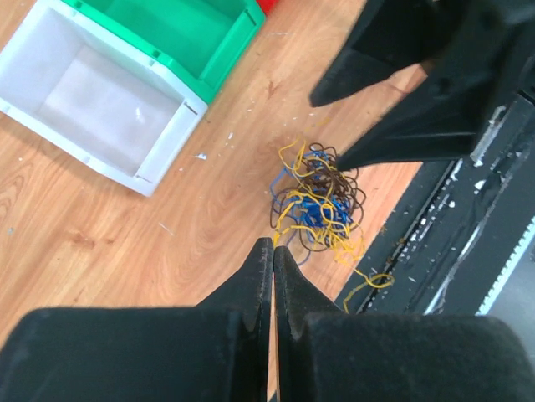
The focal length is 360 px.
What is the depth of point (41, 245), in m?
0.410
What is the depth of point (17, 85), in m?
0.364
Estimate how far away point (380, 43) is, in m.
0.221
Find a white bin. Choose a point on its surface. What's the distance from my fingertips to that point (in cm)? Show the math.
Where the fingertips would meet: at (273, 249), depth ≈ 14.9 cm
White bin: at (70, 79), depth ≈ 41.8 cm
Ahead = object depth − fingertip depth = 41.8 − 14.9 = 26.9 cm
Right of the fingertips ≈ -23.9 cm
Down from the fingertips ≈ -16.4 cm
Straight-line distance = √(ahead² + right² + down²) = √(26.9² + (-23.9)² + (-16.4)²) = 39.5 cm
